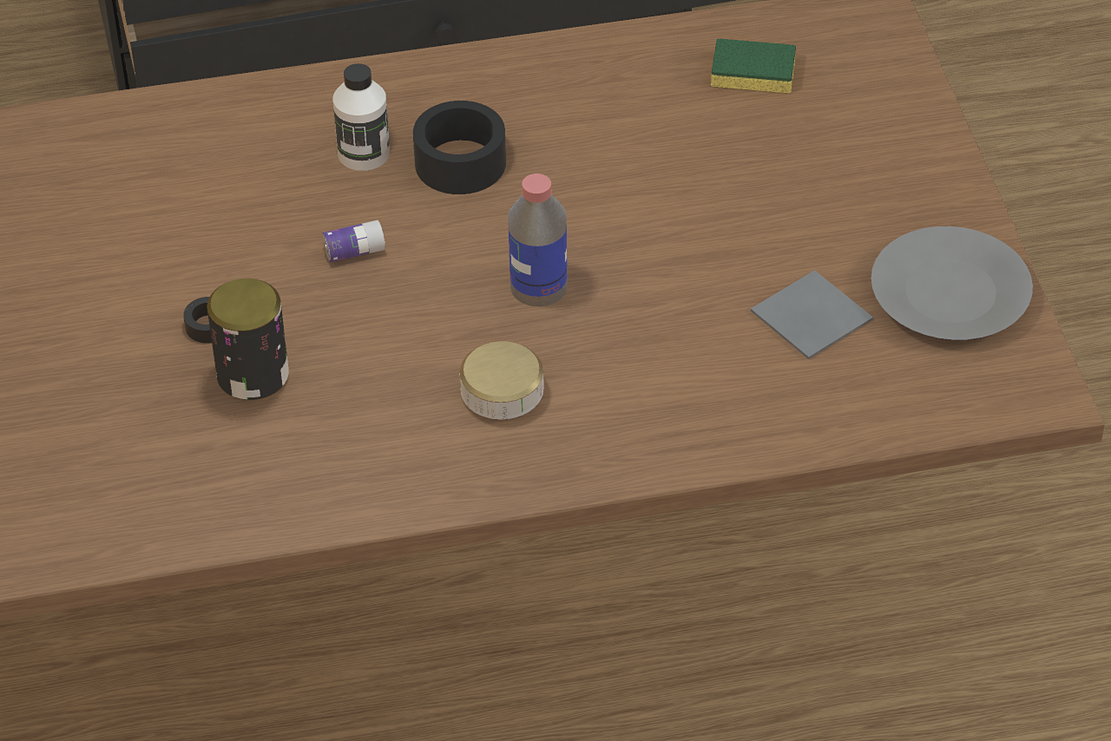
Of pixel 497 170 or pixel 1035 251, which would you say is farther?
pixel 1035 251

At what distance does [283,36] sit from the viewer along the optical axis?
379.2 cm

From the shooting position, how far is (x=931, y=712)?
3393mm

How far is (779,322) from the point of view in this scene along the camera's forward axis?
2970 millimetres

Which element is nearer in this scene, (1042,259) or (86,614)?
(86,614)

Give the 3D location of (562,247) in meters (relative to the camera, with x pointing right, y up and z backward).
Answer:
(0.008, 0.128, -2.953)

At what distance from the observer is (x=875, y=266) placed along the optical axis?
9.866 ft

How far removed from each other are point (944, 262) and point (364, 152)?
0.645 meters

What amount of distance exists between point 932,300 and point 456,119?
0.570 m

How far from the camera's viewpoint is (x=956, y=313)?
297.6 cm

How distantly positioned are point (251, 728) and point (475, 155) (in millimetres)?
776

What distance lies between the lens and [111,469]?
284.4cm

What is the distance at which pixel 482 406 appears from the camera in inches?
113.04

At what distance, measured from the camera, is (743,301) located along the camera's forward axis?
299.7 cm

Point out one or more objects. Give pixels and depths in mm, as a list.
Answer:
- sponge (753, 65): 3220 mm
- plate (951, 283): 3007 mm

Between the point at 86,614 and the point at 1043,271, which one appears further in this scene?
the point at 1043,271

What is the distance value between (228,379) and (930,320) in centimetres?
73.1

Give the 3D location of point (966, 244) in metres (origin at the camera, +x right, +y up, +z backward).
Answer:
(0.439, 0.135, -3.036)
